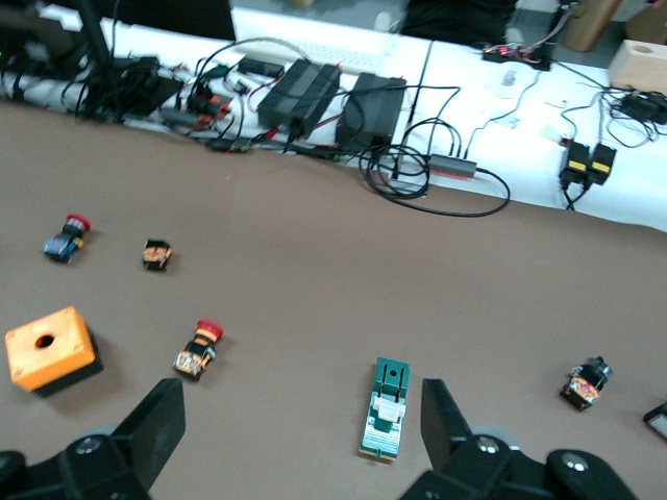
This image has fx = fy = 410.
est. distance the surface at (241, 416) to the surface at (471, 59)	117 cm
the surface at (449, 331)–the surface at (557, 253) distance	27 cm
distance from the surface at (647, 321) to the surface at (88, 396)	82 cm
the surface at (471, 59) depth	120 cm
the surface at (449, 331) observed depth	60 cm
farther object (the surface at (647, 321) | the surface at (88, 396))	the surface at (647, 321)
